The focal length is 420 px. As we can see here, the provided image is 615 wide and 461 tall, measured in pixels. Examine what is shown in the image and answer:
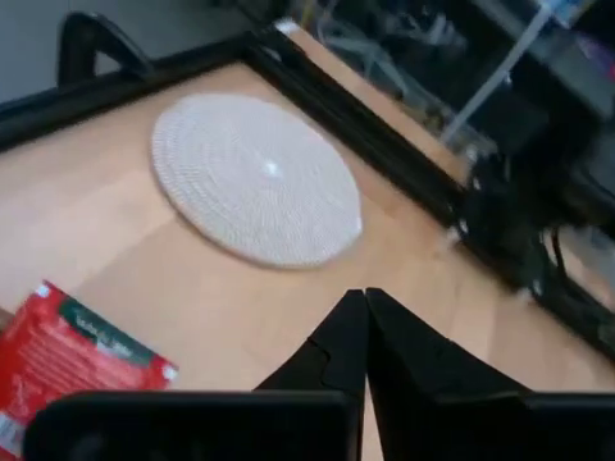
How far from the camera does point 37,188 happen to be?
26.8cm

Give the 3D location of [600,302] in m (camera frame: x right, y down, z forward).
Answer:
(0.336, 0.083, 0.457)

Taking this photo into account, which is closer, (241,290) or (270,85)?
(241,290)

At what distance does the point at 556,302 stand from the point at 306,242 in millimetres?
303

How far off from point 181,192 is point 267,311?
10.8 cm

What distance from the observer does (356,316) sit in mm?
85

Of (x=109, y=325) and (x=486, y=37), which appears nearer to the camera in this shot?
(x=109, y=325)

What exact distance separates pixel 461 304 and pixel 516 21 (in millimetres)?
507

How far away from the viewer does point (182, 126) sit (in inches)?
13.74

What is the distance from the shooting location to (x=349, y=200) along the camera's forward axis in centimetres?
39.0

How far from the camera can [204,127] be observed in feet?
1.179

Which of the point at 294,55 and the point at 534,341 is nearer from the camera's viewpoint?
the point at 534,341

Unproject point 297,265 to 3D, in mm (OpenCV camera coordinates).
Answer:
(-7, 27, 323)

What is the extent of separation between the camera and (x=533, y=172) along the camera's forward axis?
1.365 feet

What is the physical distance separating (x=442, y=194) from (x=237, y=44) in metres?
0.274

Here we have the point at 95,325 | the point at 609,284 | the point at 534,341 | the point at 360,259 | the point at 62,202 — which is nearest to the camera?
the point at 95,325

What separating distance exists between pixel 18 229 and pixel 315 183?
0.743ft

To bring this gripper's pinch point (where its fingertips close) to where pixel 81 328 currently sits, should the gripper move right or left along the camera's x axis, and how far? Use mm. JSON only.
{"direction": "left", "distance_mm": 107}

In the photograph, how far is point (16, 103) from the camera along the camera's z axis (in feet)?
0.910

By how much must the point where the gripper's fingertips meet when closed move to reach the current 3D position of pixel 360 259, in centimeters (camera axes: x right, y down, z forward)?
(3.1, 0.5, 25.3)

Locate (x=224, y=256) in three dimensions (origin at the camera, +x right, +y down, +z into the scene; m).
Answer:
(-0.059, 0.019, 0.301)

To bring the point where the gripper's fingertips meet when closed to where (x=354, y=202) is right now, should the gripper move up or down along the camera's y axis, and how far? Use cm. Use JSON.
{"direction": "up", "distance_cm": 4.6}

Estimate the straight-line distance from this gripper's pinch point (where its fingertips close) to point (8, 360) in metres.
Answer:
0.154

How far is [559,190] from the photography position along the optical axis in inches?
15.03

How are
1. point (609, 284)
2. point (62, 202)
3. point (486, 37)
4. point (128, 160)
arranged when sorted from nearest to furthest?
point (62, 202) → point (128, 160) → point (609, 284) → point (486, 37)

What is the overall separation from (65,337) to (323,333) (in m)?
0.143

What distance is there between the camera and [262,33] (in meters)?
0.472
